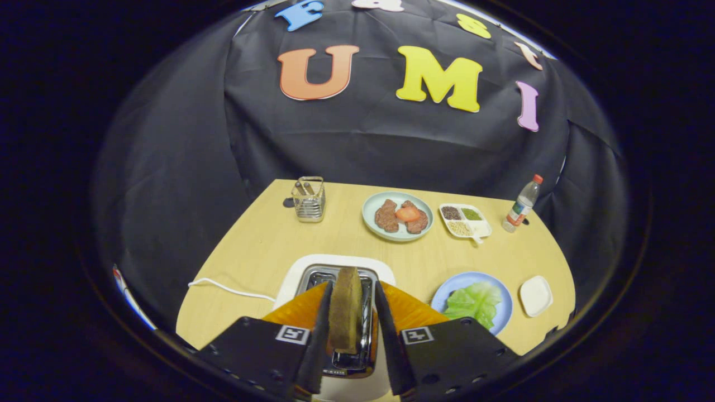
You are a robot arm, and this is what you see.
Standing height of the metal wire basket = 11.6 cm
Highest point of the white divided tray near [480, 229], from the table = 2.2 cm
